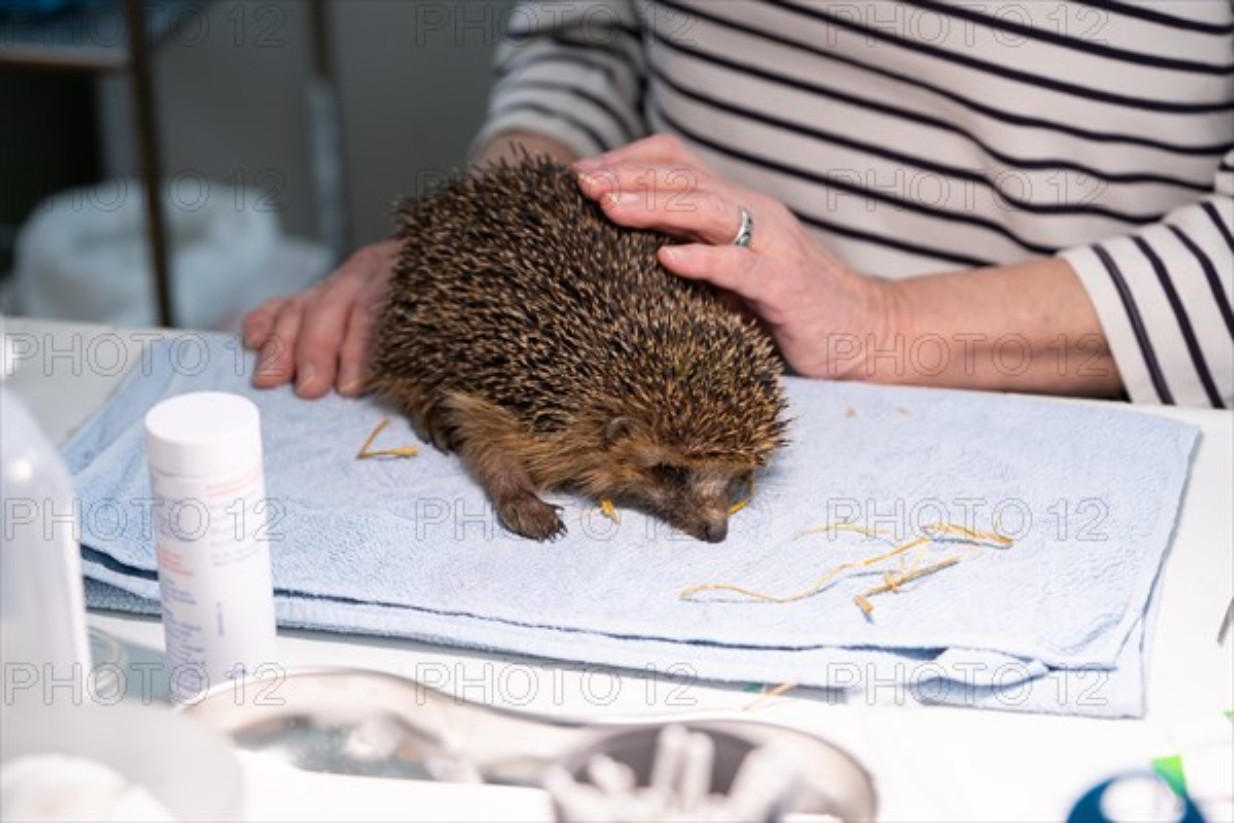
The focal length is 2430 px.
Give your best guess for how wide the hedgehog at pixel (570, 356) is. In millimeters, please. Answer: I'd put it at 142 mm.
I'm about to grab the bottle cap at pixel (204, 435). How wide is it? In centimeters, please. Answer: 4.1 cm wide.
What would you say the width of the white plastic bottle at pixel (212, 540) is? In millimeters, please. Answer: roughly 41 mm
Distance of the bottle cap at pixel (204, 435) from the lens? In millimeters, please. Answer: Looks like 879 mm.
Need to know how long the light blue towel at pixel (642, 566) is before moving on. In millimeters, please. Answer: About 460 mm.
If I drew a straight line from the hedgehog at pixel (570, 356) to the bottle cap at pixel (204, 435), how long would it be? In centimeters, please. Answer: Best guess: 27.3 cm.
